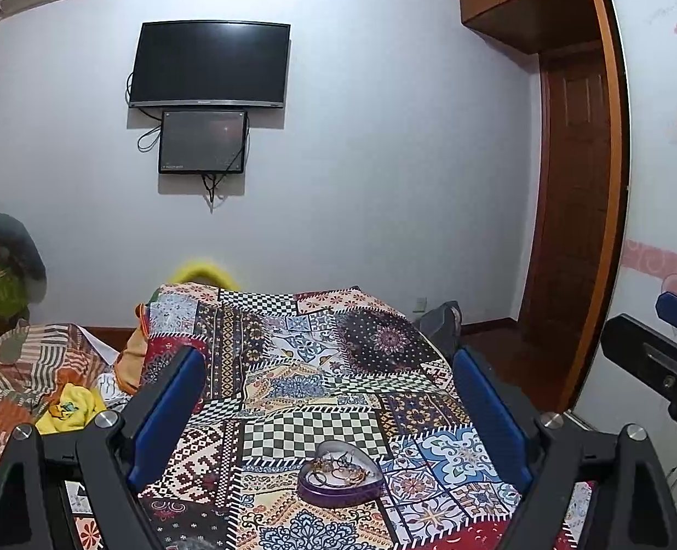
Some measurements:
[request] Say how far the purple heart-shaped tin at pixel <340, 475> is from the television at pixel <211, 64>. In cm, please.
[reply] 157.6 centimetres
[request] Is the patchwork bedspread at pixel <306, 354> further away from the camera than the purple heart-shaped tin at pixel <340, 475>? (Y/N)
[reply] Y
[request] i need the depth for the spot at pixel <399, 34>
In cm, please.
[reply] 149.0 centimetres
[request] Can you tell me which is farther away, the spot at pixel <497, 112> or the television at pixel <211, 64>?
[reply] the spot at pixel <497, 112>
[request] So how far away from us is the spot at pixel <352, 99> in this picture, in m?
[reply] 1.532 metres
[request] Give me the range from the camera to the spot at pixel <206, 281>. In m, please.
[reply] 1.564 metres
